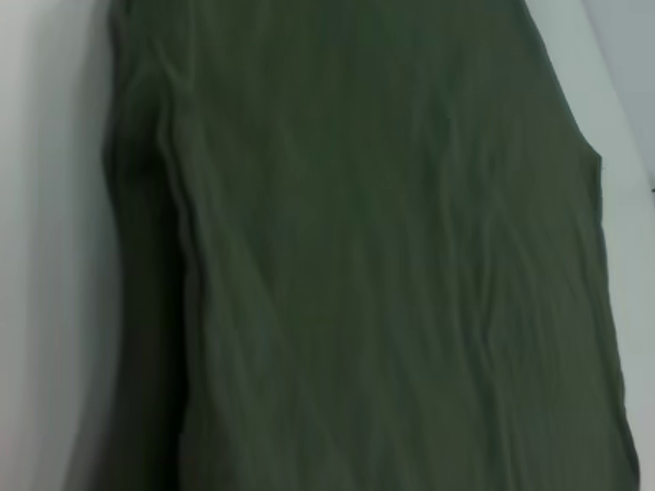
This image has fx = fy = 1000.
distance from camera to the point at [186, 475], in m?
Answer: 0.200 m, roughly.
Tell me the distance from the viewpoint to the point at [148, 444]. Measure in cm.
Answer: Roughly 19.6 cm.
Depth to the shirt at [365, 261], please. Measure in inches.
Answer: Roughly 12.9 in.
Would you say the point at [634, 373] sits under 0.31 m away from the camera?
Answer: No
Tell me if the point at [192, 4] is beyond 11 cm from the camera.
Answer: Yes
